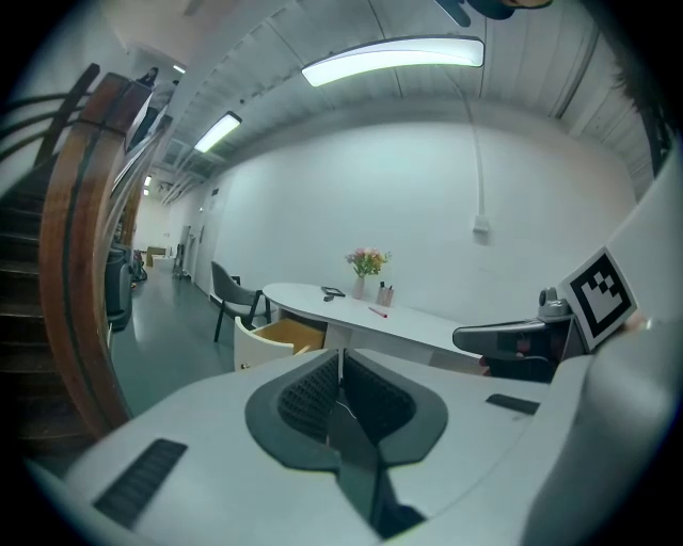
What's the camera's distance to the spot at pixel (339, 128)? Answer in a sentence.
The distance from the camera to the spot at pixel (339, 128) is 134.2 centimetres.

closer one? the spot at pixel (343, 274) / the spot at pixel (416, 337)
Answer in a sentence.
Of the spot at pixel (343, 274) and the spot at pixel (416, 337), the lower depth value goes to the spot at pixel (416, 337).

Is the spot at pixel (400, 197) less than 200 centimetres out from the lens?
yes

